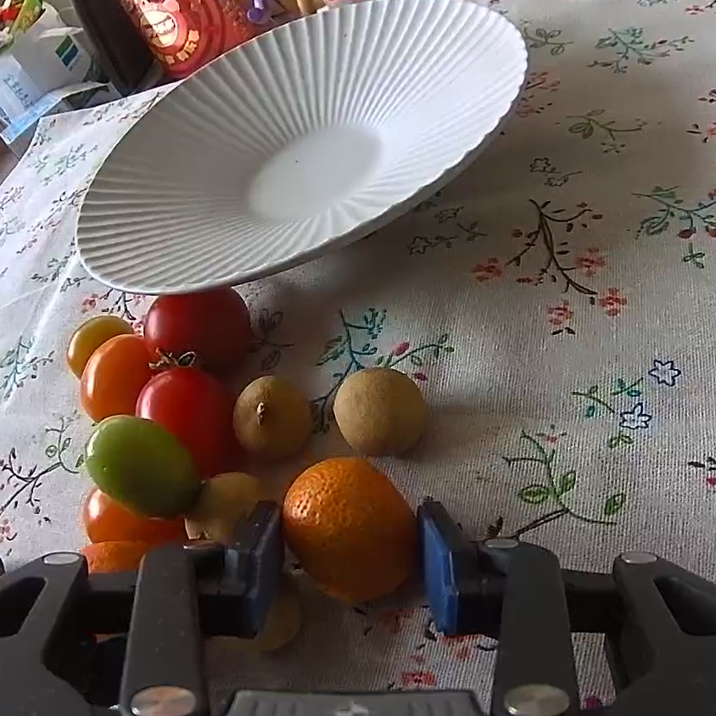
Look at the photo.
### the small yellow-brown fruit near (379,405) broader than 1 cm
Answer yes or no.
yes

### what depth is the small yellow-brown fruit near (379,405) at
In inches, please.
The camera is 6.8 in from the small yellow-brown fruit near (379,405).

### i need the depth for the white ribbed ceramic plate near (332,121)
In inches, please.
It's roughly 11.6 in from the lens.

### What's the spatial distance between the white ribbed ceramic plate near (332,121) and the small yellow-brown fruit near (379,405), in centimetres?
Somewhere around 18.1 cm.

